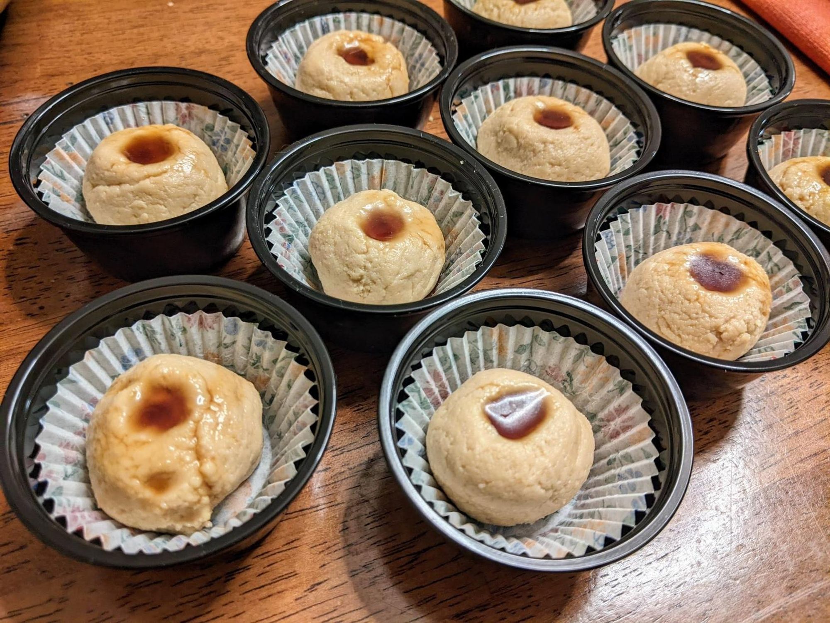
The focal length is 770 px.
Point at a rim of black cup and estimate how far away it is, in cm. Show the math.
Location: (492, 552)
Edge pixels: (390, 358), (679, 505)
Apparent size = √((679 − 390)² + (505 − 358)²) = 324 px
True size ≈ 6.9 cm
Depth = focal length × true size ÷ apparent size = 770 × 6.9 ÷ 324 = 16.4 cm
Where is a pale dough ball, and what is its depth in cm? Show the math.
Location: (172, 442)
Edge pixels: (106, 512), (237, 374)
Apparent size = √((237 − 106)² + (512 − 374)²) = 190 px
True size ≈ 4.1 cm
Depth = focal length × true size ÷ apparent size = 770 × 4.1 ÷ 190 = 16.6 cm
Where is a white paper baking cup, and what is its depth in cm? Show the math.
Location: (179, 340)
Edge pixels: (37, 475), (306, 368)
Apparent size = √((306 − 37)² + (475 − 368)²) = 289 px
True size ≈ 6.7 cm
Depth = focal length × true size ÷ apparent size = 770 × 6.7 ÷ 289 = 17.9 cm
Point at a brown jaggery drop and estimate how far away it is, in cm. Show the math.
Location: (517, 413)
Edge pixels: (489, 422), (544, 403)
Apparent size = √((544 − 489)² + (422 − 403)²) = 58 px
True size ≈ 1.3 cm
Depth = focal length × true size ÷ apparent size = 770 × 1.3 ÷ 58 = 17.3 cm
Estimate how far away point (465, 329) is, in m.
0.190
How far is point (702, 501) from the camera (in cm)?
19.6
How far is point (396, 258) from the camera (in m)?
0.201
